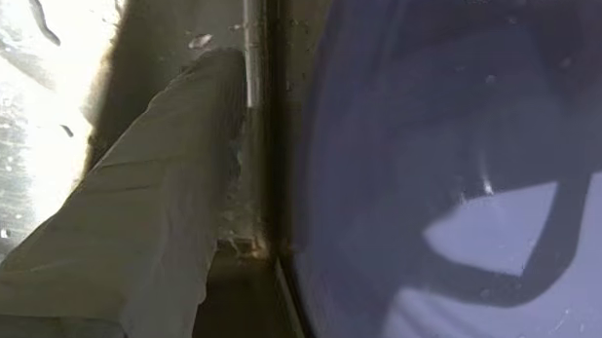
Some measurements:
Input: please estimate depth for the spot at x=51, y=32
A) 943 millimeters
B) 1579 millimeters
C) 563 millimeters
D) 336 millimeters
Output: D
Input: Along the optical axis, what's the offset from the spot at x=56, y=79 to the spot at x=263, y=230?
A) 32 millimeters
B) 58 millimeters
Output: B
Input: Estimate the camera's range to the spot at x=231, y=226.
A) 898 millimeters
B) 411 millimeters
Output: B
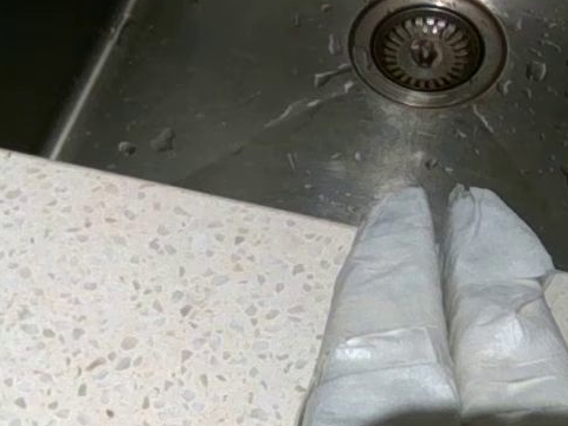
Input: please estimate depth for the spot at x=238, y=176
A) 966 millimeters
B) 1738 millimeters
C) 537 millimeters
Output: C
Input: Along the optical axis, what's the offset from the spot at x=1, y=215 to the spot at x=352, y=212?
A) 258 millimeters
B) 389 millimeters
C) 171 millimeters
D) 586 millimeters
Output: A
Input: Estimate the camera's range to the spot at x=245, y=223.
A) 530 millimeters
B) 1137 millimeters
C) 247 millimeters
D) 2438 millimeters
Output: C
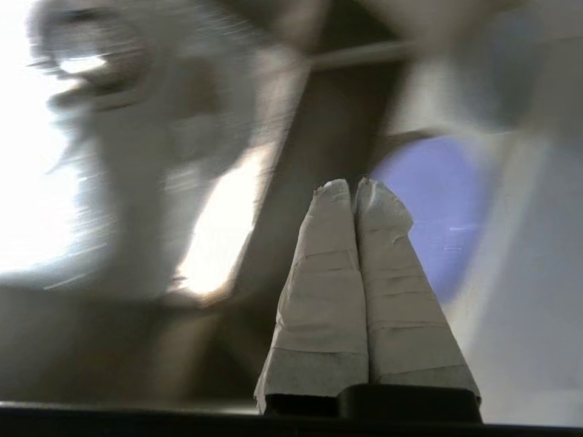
Input: please estimate depth for the lavender plate near x=439, y=219
A) 878 millimeters
B) 438 millimeters
C) 1762 millimeters
D) 218 millimeters
Output: B
Input: Estimate the camera's range to the spot at x=460, y=149.
A) 431 millimeters
B) 621 millimeters
Output: A
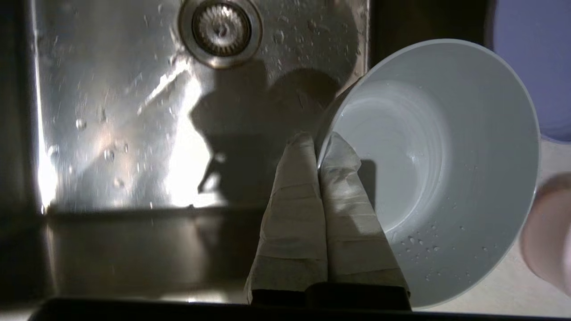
Input: please estimate depth for the spot at x=511, y=269
A) 441 millimeters
B) 304 millimeters
Output: B
Input: Estimate the camera's range to the spot at x=61, y=75.
A) 370 millimeters
B) 222 millimeters
C) 134 millimeters
D) 80 millimeters
Output: A
